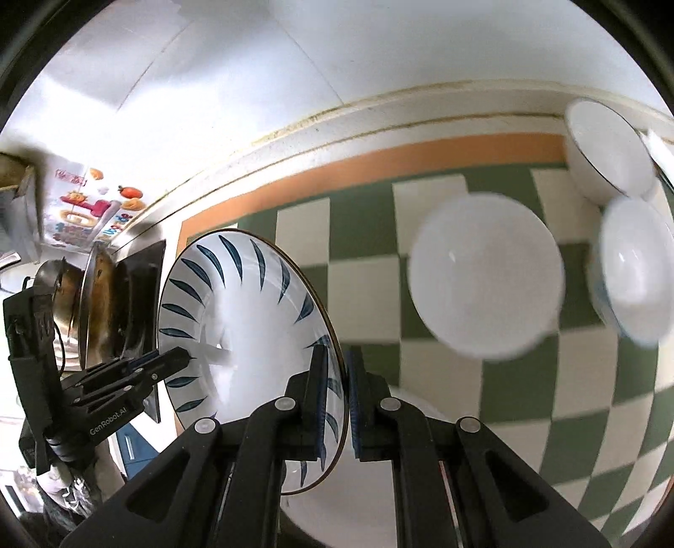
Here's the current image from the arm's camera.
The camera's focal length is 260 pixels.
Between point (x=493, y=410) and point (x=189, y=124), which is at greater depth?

point (x=189, y=124)

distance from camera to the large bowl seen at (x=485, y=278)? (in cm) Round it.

16 centimeters

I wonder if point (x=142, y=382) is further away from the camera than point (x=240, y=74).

no

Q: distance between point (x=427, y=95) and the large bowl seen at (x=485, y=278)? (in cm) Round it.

20 centimeters

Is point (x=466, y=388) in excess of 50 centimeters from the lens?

no

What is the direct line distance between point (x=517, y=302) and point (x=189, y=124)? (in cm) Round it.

39 centimeters

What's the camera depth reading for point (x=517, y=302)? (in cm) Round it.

14 centimeters

